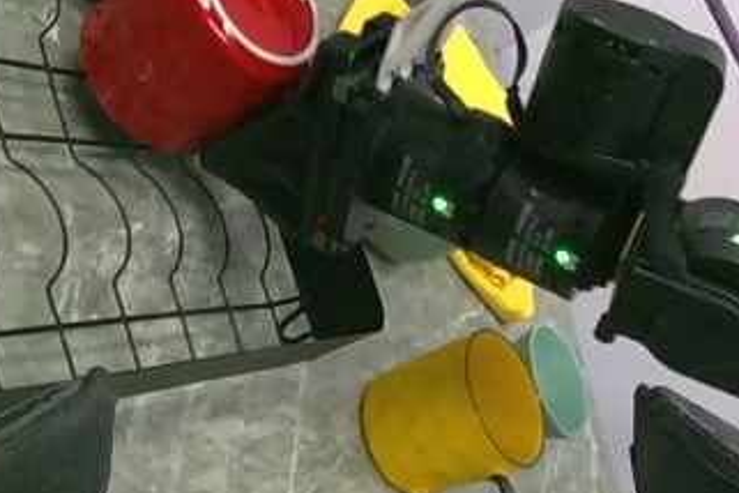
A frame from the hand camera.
### If a tool sweeps the red cup located at (208, 33) leftward in the camera image, does the red cup located at (208, 33) get closer to the yellow cup located at (452, 415)? Return JSON.
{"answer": "no"}

### After a horizontal flip of the picture, which one should I tell a viewer is the leftmost, the yellow cup located at (452, 415) or the red cup located at (208, 33)? Return JSON.
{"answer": "the yellow cup"}

